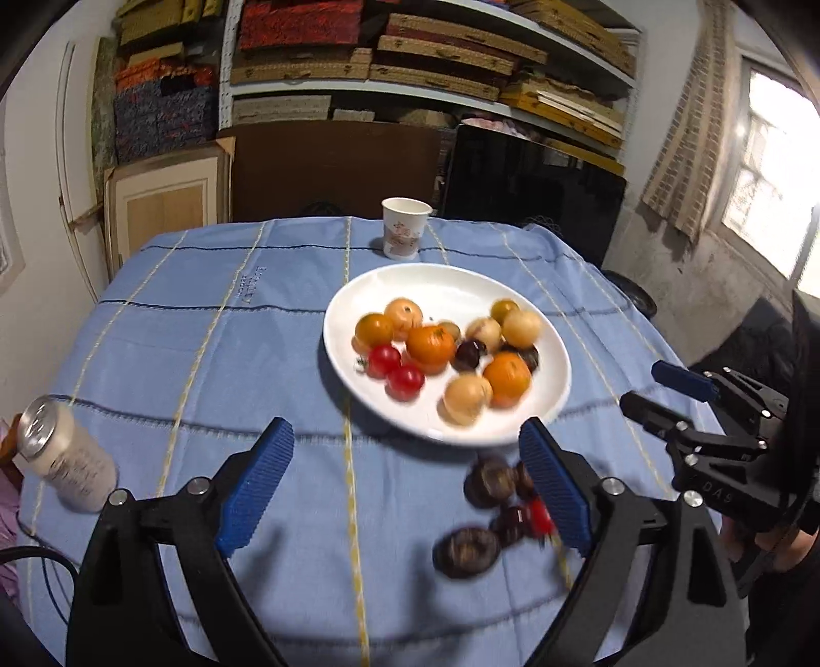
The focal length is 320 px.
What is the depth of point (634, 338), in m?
0.41
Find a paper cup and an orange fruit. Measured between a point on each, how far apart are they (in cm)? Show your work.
Paper cup: pixel (405, 216), depth ~ 41.7 cm
Orange fruit: pixel (508, 376), depth ~ 26.2 cm
Offset in the image plane ~ 22.0 cm
Depth offset = 41.7 - 26.2 = 15.5 cm
Straight-line distance = sqrt(offset in the image plane**2 + depth offset**2) = sqrt(22.0**2 + 15.5**2) = 26.9 cm
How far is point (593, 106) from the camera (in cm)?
102.0
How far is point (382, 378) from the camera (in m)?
0.28
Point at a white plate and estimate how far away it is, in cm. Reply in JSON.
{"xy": [445, 293], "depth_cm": 39.5}
